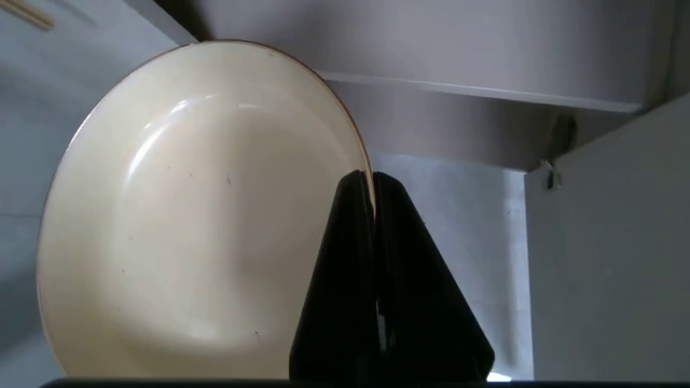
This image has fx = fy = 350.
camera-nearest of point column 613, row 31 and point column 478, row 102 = Point column 613, row 31.
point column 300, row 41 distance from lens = 351 millimeters.
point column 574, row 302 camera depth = 399 millimeters.
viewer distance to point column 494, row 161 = 577 millimeters.
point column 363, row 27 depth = 340 millimeters.
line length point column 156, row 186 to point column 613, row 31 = 375 millimeters.
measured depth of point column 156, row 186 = 174 millimeters.
